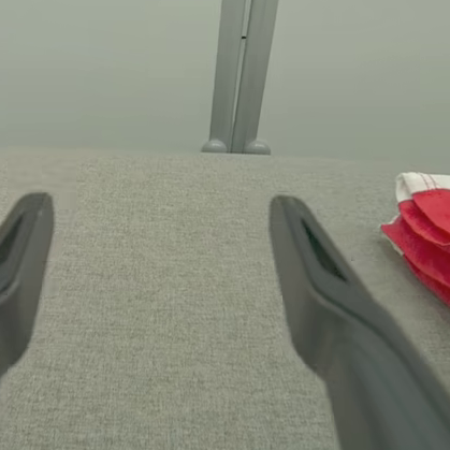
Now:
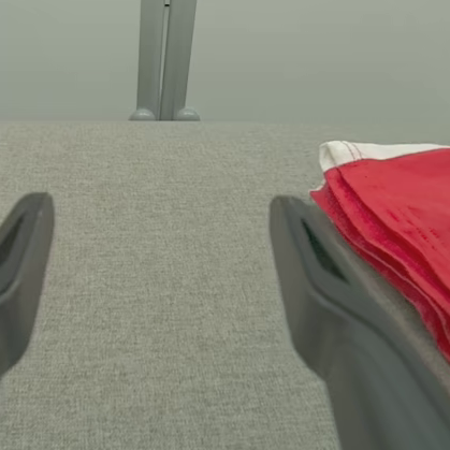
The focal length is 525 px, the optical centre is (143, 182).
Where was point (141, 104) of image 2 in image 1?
[213, 135]
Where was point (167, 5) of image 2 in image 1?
[244, 42]
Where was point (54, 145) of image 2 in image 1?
[138, 172]
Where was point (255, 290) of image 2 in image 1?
hidden
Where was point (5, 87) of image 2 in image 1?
[88, 114]
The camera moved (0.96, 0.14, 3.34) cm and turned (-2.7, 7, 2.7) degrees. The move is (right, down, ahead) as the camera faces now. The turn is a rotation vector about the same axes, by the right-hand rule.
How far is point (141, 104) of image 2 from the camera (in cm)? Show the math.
In image 1: (213, 135)
Lens distortion: small
With the camera's turn undone = (213, 135) rotated by (2.7, -7, -2.7) degrees = (146, 109)
Shift in x = 146 - 141 = 5 px, too small to triangulate
Depth ≈ 78.2 cm
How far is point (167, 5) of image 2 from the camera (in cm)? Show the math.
In image 1: (244, 42)
Lens distortion: small
With the camera's turn undone = (244, 42) rotated by (2.7, -7, -2.7) degrees = (172, 14)
Shift in y = 14 - 5 = 9 px, too small to triangulate
Depth ≈ 71.1 cm
